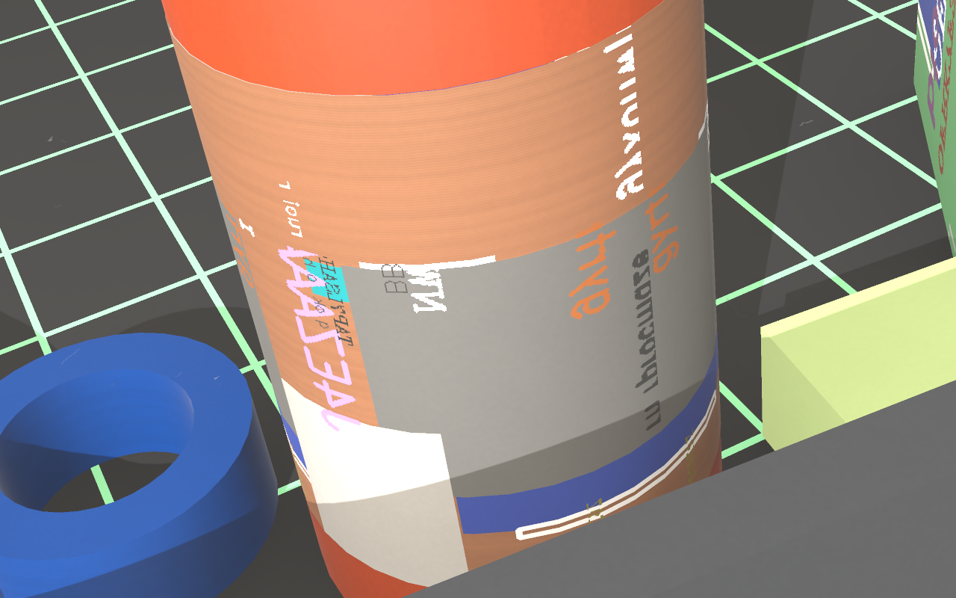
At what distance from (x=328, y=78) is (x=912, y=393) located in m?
0.102

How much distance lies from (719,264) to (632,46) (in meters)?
0.121

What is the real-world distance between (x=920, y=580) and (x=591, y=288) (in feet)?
0.179

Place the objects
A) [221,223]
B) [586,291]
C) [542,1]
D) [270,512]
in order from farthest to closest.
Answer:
[221,223] → [270,512] → [586,291] → [542,1]

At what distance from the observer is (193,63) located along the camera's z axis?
0.550 feet

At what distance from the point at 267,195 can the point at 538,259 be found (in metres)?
0.032

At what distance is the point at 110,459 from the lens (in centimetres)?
25.6

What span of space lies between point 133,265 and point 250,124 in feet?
0.473

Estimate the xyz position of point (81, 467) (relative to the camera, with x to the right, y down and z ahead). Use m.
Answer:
(-0.068, 0.029, 0.254)

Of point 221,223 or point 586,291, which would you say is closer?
point 586,291

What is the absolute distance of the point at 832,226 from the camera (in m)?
0.281

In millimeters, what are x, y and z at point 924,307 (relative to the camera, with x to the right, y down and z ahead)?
(67, 1, 225)

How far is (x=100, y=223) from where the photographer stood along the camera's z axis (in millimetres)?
315

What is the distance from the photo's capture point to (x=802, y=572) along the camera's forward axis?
12.8cm

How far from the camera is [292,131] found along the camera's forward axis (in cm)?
16.1

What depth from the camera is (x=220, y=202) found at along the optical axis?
0.610ft

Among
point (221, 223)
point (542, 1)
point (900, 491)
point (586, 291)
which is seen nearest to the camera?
point (900, 491)

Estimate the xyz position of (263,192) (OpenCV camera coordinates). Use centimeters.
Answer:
(-2.5, -1.2, 17.1)

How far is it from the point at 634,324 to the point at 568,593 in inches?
2.50

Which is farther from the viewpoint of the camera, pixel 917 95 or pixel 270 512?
pixel 917 95

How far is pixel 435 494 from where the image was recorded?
0.630ft

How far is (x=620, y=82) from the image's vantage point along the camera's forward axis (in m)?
0.162

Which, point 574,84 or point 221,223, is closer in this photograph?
point 574,84
